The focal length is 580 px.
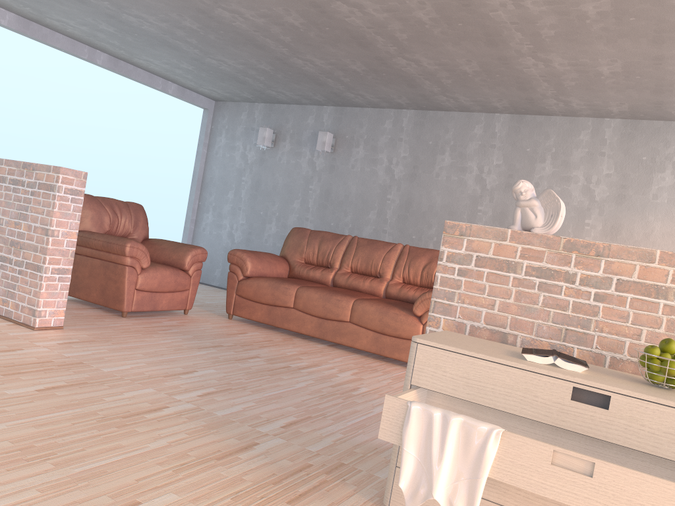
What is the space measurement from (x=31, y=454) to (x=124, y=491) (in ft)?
1.31

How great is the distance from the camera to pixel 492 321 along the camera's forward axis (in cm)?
234

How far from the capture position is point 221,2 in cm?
429

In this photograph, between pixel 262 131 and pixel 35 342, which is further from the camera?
pixel 262 131

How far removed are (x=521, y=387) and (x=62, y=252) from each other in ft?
10.2

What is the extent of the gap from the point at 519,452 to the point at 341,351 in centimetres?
321

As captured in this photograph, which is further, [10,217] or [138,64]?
[138,64]

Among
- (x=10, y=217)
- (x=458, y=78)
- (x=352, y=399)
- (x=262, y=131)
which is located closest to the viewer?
(x=352, y=399)

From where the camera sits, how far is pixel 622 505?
1.49 m

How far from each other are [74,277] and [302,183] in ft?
10.2

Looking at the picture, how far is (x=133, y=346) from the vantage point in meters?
3.74

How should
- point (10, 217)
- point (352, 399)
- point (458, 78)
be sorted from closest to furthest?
point (352, 399), point (10, 217), point (458, 78)

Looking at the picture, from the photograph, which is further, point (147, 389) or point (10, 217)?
point (10, 217)

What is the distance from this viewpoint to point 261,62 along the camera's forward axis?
5.67 m

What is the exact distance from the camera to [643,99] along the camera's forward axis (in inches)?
191

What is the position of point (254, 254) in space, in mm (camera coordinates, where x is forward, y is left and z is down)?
(5496, 778, 15)

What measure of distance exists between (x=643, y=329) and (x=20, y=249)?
365 cm

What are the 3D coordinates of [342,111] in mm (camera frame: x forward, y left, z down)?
(6967, -59, -1685)

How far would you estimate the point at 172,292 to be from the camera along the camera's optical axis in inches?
199

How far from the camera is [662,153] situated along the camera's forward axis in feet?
17.4

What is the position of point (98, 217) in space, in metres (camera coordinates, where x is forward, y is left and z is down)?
(5.03, 2.05, -0.30)

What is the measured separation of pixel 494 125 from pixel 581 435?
185 inches

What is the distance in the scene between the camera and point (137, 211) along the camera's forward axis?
5.45 metres
